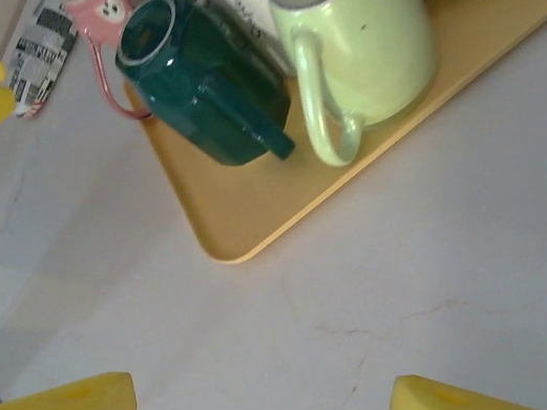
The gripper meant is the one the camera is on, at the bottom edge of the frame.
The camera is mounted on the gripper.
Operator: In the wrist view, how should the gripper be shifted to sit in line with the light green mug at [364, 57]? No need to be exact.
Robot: right 54 millimetres, up 64 millimetres
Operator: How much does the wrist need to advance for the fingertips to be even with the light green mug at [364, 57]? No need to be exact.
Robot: 170 millimetres
